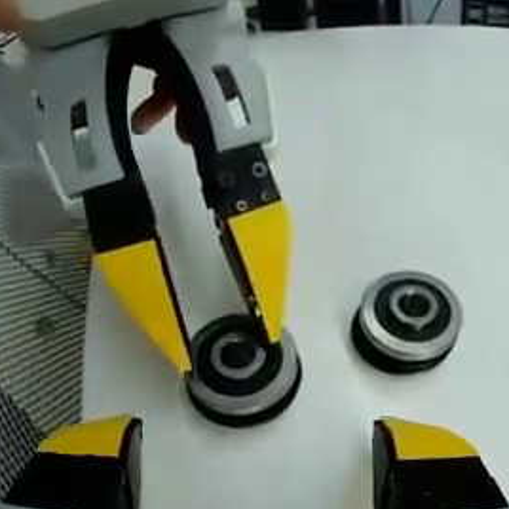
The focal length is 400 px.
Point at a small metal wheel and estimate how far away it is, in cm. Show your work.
Position in the image: (242, 384)
Opposite edges: (192, 371), (301, 371)
Size in pixels = 301 - 192 = 109 px
Physical size ≈ 3.8 cm
Depth = focal length · physical size / size in pixels = 400 · 3.8 / 109 = 13.9 cm
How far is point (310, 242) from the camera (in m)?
0.21
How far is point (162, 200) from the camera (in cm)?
24.8
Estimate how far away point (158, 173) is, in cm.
27.2
